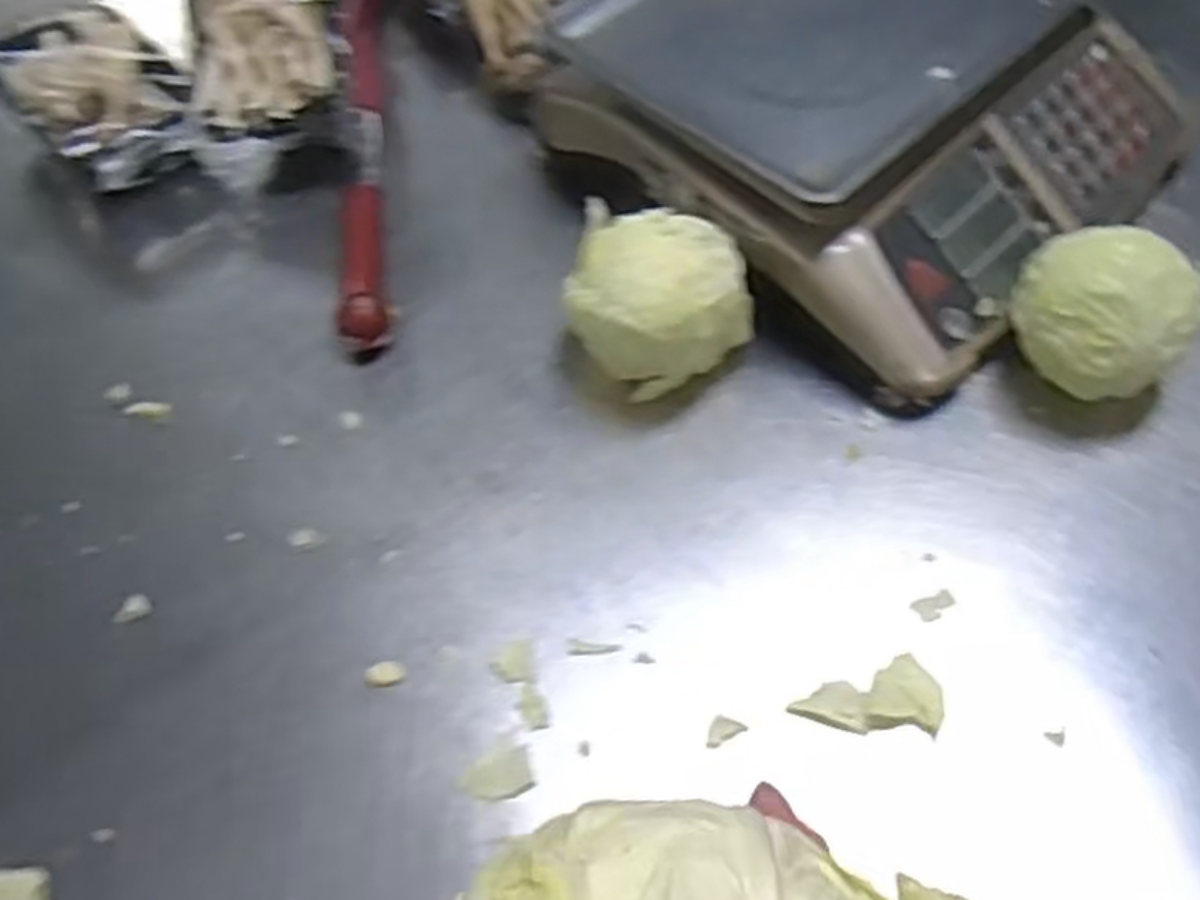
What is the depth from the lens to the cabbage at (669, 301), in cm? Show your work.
Opposite edges: (653, 208), (653, 401)
True span parallel to the image plane ≈ 11.6 cm
Span in pixels = 401 - 208 = 193 px
Focal length ≈ 1130 px
Distance from the camera = focal length · true span / span in pixels = 1130 · 11.6 / 193 = 67.9 cm
